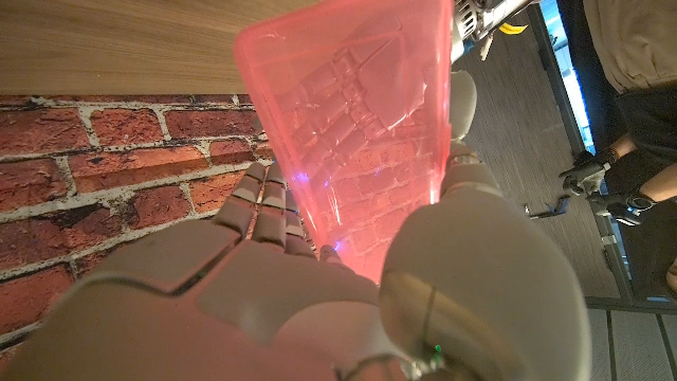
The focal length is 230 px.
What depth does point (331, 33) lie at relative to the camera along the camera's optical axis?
0.289 feet

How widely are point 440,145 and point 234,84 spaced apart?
0.493 meters

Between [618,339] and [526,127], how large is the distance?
1153 mm

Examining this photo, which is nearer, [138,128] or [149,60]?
[149,60]

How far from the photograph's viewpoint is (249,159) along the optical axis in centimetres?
50.4

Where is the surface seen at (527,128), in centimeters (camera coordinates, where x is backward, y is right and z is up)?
(-151.4, 119.1, 41.8)

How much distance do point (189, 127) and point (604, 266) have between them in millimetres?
2248

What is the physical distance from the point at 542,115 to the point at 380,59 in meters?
1.871

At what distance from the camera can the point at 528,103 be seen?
1.470m

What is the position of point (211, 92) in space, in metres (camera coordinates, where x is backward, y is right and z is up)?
(-0.470, -0.263, 0.196)

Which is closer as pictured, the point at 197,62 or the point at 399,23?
the point at 399,23

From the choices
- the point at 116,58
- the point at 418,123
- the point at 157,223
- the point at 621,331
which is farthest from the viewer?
the point at 621,331

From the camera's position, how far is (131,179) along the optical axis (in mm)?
379

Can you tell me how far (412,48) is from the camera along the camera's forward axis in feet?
0.288

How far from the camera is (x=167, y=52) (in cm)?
34.6

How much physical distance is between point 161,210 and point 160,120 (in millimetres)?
151

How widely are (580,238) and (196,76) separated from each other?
84.30 inches

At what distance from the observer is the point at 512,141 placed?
5.180 ft

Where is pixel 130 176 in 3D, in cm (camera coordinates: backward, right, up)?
(-37.9, -34.2, 3.4)

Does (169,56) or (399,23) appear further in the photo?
(169,56)

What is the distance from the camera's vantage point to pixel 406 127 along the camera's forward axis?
0.347 ft

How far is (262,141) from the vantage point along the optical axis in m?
0.541

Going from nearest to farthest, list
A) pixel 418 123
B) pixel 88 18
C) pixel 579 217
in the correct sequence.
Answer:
1. pixel 418 123
2. pixel 88 18
3. pixel 579 217
